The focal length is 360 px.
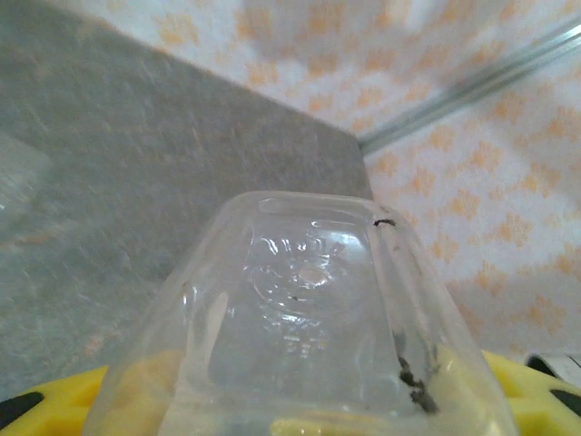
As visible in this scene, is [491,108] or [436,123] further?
[436,123]

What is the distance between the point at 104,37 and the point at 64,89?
0.310 ft

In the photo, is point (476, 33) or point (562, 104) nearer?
point (476, 33)

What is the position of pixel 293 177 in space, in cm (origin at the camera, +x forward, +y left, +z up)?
(57.3, -1.2, 6.6)

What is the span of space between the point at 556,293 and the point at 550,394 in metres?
0.639

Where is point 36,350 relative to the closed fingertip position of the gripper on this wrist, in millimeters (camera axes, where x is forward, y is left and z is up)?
(173, 189, -64)

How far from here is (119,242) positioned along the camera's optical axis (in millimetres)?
338

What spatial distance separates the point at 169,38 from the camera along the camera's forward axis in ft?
1.457

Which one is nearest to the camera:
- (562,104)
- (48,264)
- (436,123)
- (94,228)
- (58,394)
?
(58,394)

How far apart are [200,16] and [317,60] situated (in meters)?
0.187

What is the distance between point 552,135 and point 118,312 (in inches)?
26.85

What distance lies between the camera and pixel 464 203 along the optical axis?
670 mm

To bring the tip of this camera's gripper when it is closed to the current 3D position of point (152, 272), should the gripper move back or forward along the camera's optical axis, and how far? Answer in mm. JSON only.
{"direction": "forward", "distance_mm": 259}

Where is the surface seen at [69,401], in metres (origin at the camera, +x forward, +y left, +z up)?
(0.064, 0.039, -0.033)

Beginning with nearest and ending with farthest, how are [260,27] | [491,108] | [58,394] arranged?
[58,394]
[260,27]
[491,108]

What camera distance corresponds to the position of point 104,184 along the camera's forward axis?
0.346m

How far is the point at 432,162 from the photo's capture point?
0.718 m

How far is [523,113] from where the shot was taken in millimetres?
613

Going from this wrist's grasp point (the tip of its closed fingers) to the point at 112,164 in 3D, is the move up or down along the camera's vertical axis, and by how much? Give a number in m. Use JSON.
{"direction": "up", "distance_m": 0.089}

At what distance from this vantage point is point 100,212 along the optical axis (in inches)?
13.17

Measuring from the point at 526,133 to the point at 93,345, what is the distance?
700 millimetres

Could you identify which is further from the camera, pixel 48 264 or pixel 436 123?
pixel 436 123

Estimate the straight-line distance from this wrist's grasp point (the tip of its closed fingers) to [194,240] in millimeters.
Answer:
321

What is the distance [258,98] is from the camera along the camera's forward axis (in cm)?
57.1

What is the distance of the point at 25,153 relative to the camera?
0.246m

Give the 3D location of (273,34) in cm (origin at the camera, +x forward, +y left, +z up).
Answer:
(47.3, 1.6, 24.5)

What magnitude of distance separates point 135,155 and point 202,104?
0.139m
